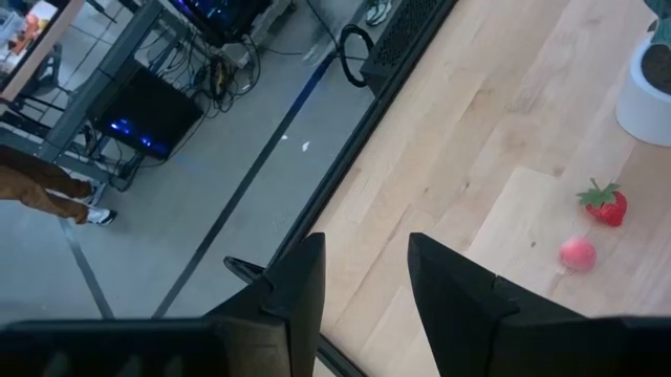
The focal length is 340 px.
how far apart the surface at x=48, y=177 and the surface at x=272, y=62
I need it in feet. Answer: 5.5 ft
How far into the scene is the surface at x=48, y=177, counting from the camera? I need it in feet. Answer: 7.3 ft
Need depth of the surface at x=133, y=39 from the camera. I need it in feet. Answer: 6.7 ft
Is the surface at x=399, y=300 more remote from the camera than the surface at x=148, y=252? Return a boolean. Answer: false
